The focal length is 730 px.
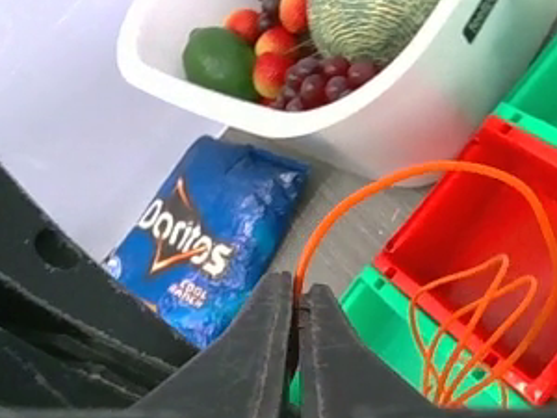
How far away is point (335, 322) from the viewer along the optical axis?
11.5cm

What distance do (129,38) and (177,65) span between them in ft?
0.160

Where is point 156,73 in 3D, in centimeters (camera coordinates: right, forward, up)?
(-9.7, 58.5, 10.8)

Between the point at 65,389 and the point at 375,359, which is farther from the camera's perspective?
the point at 65,389

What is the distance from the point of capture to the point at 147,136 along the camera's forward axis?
2.622 feet

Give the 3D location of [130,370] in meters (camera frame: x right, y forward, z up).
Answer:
(-0.029, 0.143, -0.031)

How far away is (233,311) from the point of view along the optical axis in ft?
0.397

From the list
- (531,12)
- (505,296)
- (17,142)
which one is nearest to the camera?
(505,296)

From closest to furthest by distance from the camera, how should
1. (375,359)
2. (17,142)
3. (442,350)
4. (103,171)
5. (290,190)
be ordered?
(375,359) < (442,350) < (290,190) < (17,142) < (103,171)

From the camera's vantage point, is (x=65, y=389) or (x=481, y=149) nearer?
(x=65, y=389)

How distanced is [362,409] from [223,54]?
0.583m

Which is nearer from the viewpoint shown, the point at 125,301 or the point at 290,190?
the point at 125,301

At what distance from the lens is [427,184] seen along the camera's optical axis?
21.81 inches

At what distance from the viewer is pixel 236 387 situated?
9.2cm

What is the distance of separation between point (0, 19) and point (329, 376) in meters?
0.660

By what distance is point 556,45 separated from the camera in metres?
0.482

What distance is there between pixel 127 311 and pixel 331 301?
4.2cm

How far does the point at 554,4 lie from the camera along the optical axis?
52.7 cm

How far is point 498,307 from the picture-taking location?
47.3 cm

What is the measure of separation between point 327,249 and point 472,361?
0.716 ft

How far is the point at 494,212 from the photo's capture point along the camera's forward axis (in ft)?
1.653

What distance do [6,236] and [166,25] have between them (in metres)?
0.571

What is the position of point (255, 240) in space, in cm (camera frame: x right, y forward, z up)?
(-1.9, 60.9, -2.6)
